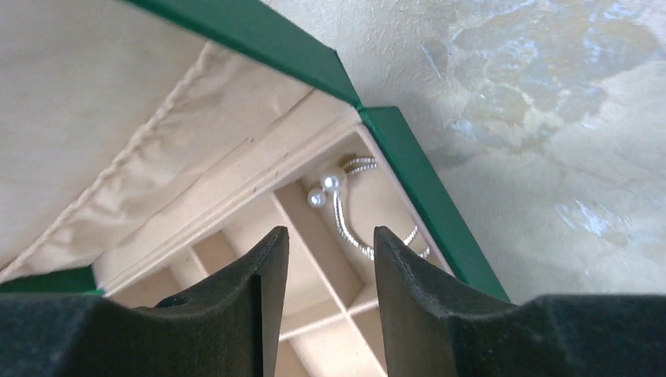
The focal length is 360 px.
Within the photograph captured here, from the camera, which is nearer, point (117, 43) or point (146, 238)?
point (117, 43)

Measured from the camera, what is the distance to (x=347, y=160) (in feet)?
0.686

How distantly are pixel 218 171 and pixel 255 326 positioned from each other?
0.110m

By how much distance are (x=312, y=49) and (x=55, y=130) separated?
8.7 cm

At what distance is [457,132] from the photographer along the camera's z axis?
18.9 cm

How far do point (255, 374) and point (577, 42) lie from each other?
186 mm

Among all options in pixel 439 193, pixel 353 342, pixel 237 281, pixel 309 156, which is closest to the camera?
pixel 237 281

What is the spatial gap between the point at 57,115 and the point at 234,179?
8.0 cm

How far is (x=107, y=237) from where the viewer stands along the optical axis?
0.200 metres

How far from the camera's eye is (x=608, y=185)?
6.60 inches

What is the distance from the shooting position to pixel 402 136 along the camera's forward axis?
6.86 inches

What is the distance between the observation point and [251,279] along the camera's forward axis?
0.290 feet

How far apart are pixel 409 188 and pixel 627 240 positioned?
4.53 inches

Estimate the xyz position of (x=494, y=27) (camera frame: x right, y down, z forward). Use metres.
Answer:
(0.077, -0.077, 0.172)

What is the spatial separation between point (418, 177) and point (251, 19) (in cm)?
9.6

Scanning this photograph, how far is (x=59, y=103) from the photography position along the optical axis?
104 mm

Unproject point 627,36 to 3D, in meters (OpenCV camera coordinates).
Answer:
(0.127, -0.065, 0.154)

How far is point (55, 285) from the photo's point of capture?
0.224 meters

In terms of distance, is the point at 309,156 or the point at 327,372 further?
the point at 327,372

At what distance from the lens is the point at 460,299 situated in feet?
0.243

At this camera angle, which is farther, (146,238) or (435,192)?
(146,238)

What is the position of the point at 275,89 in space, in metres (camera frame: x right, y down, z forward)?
(-0.022, -0.038, 0.139)

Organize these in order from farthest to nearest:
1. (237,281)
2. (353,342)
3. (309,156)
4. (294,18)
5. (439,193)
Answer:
(353,342), (294,18), (439,193), (309,156), (237,281)
